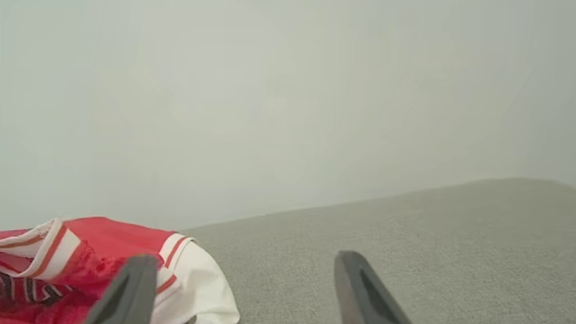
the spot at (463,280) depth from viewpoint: 333mm
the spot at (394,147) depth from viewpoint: 702mm
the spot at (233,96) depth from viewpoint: 658mm
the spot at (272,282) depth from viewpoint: 350mm
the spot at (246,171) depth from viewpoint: 693mm
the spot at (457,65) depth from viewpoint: 673mm
